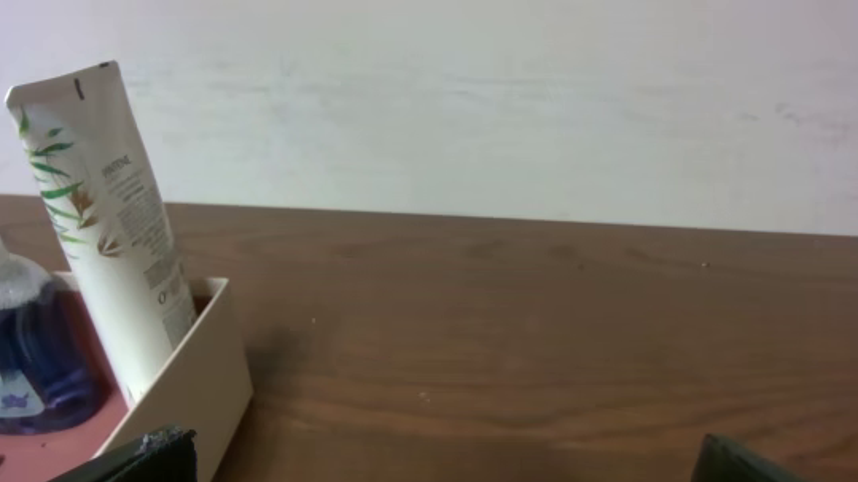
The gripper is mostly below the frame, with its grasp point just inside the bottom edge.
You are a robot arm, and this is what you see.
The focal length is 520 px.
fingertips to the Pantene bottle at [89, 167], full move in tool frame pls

left: 14.9 cm; up: 2.6 cm; forward: 14.5 cm

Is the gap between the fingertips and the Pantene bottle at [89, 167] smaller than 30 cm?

yep

